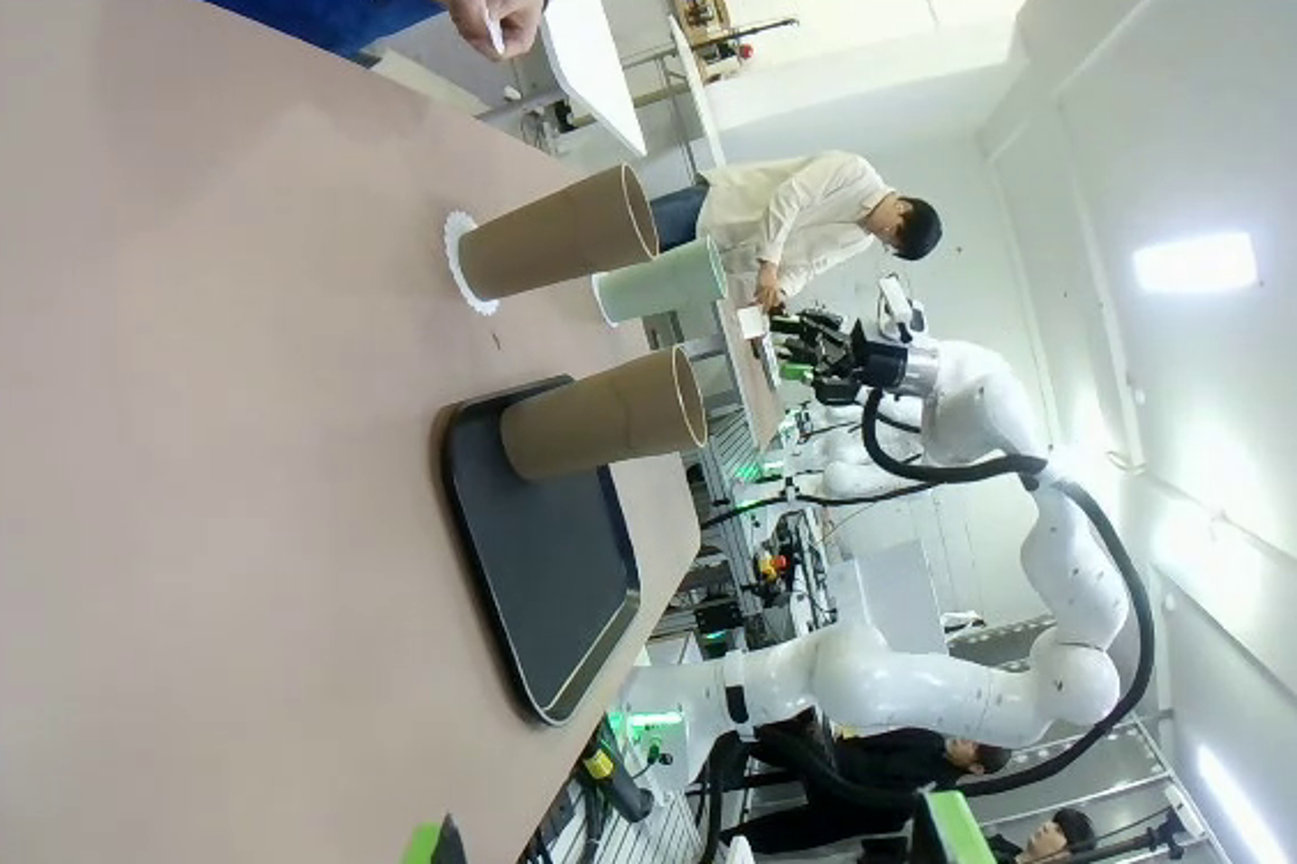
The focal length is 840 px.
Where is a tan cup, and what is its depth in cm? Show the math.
Location: (639, 408)
Opposite edges: (592, 377), (611, 463)
Size in pixels = sqrt((611 - 592)^2 + (463 - 377)^2) = 88 px
Actual size ≈ 7.0 cm
Depth = focal length * actual size / size in pixels = 840 * 7.0 / 88 = 66.8 cm
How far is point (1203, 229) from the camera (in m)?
2.858
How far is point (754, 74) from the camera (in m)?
3.825
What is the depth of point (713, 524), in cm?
253.5
